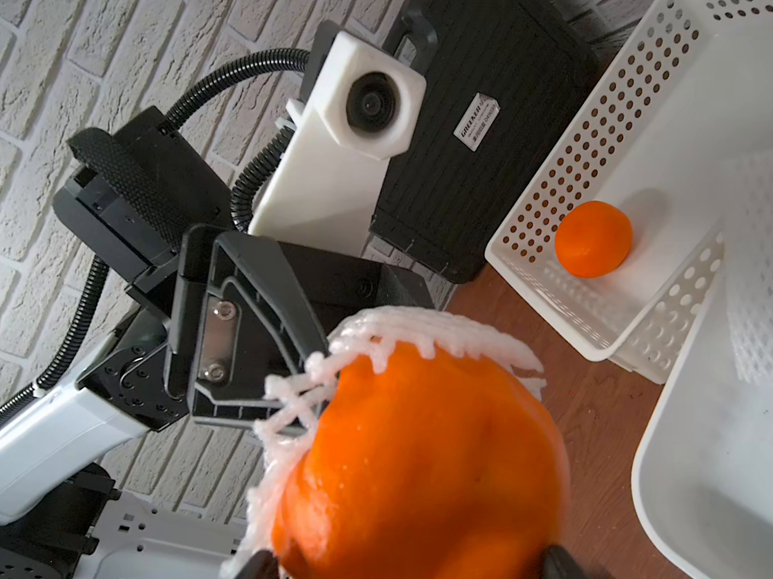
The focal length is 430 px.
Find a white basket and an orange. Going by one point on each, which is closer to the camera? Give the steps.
White basket: at (757, 60), depth ≈ 39.8 cm
Orange: at (420, 513), depth ≈ 8.4 cm
Comparison: 8.4 < 39.8
Closer to the camera: orange
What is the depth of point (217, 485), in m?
0.771
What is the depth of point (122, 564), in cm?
39.4
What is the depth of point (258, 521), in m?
0.094
